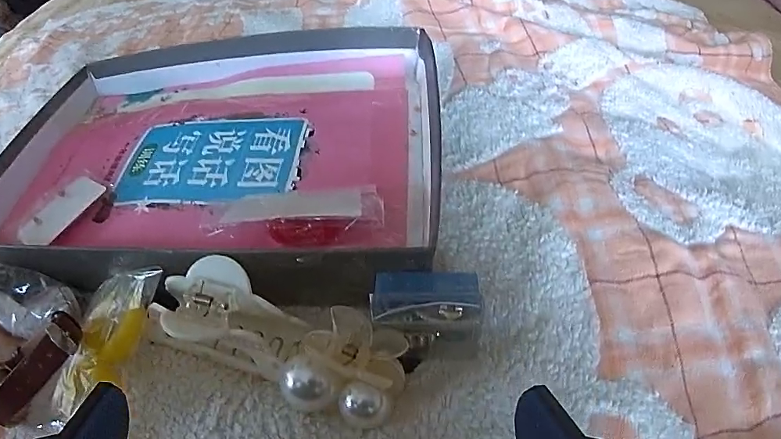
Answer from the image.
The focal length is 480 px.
> For my lab report, what is the width of the small blue box in metres? Round it.
0.04 metres
> What depth does the camera see the blanket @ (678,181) at in metres? Round it.
0.24 metres
> Depth of the small blue box from the viewer in metres? Round it.
0.18 metres
